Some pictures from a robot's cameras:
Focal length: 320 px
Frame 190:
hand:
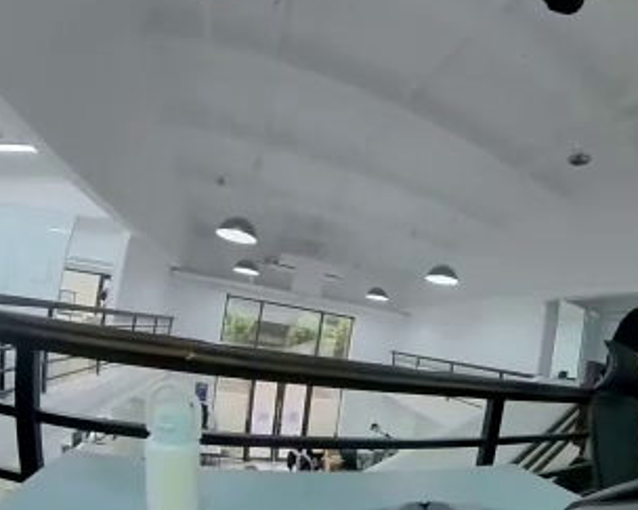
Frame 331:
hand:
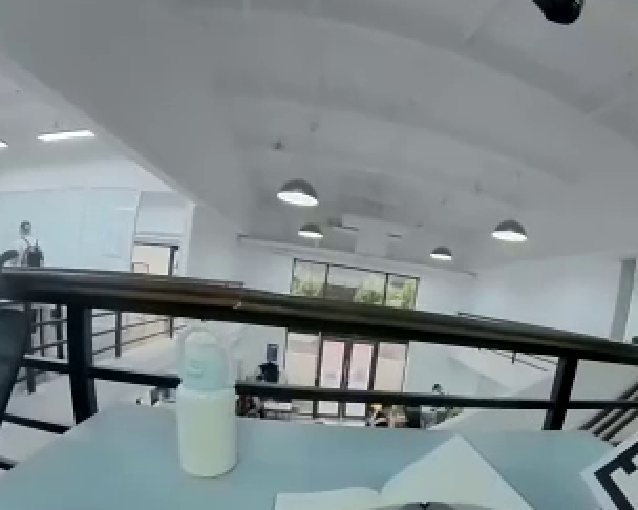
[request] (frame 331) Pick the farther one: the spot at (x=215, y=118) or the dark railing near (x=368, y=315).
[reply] The spot at (x=215, y=118) is the farther one.
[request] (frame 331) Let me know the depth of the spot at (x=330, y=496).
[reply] About 0.34 m.
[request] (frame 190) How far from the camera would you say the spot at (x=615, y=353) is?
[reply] The depth is 0.66 m.
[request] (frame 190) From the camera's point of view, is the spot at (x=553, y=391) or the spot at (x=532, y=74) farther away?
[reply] The spot at (x=532, y=74) lies farther out.
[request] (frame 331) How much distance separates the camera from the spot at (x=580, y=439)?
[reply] 0.51 m or so.
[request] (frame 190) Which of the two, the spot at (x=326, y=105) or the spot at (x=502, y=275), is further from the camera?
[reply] That's the spot at (x=502, y=275).
